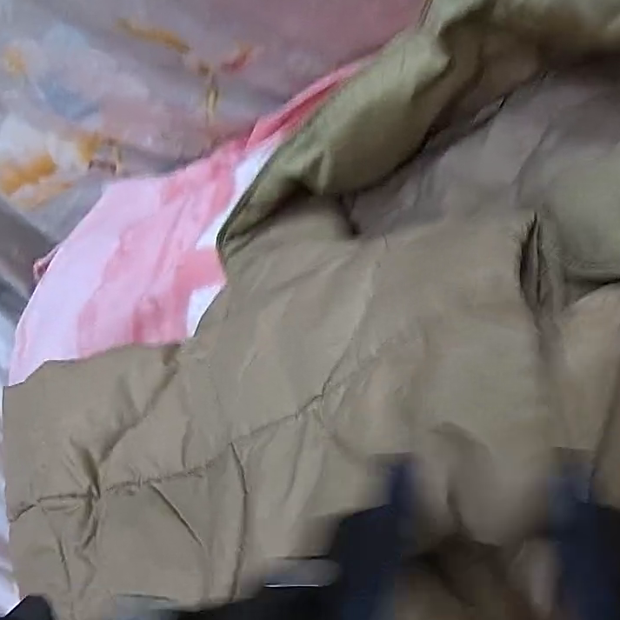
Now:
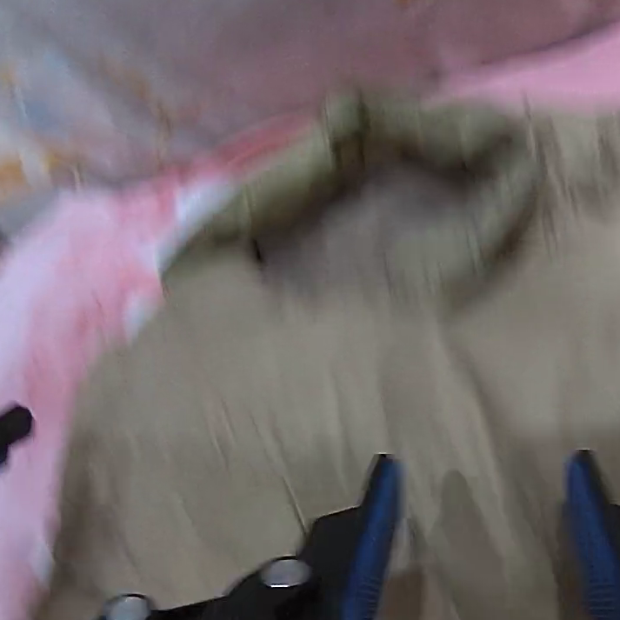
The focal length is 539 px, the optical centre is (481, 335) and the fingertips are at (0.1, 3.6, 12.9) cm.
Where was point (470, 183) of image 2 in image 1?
out of view
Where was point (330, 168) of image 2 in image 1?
[439, 67]
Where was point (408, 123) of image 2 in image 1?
out of view
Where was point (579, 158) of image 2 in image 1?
out of view
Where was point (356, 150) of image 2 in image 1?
[474, 46]
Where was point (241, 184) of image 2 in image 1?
[317, 116]
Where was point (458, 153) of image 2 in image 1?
out of view
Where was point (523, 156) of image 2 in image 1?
out of view
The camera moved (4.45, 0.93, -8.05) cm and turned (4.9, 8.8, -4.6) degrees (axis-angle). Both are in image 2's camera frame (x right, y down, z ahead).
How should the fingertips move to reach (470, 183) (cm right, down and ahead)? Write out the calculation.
Match in image 1: out of view, so can't triangulate
Estimated depth ≈ 25.4 cm
Right of the camera ≈ -0.5 cm
Down from the camera ≈ -7.4 cm
From the fingertips = (right, down, depth) - fingertips = (-0.5, -7.4, 25.4) - (0.1, 3.6, 12.9) = (-0.6, -11.0, 12.5) cm
Between the fingers? no
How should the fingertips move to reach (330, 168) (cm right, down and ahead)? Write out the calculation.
Match in image 1: (439, 67)
Lens distortion: too large to triangulate
Estimated depth ≈ 28.2 cm
Right of the camera ≈ -8.4 cm
Down from the camera ≈ -9.4 cm
From the fingertips = (right, down, depth) - fingertips = (-8.4, -9.4, 28.2) - (0.1, 3.6, 12.9) = (-8.5, -13.0, 15.3) cm
Between the fingers? no
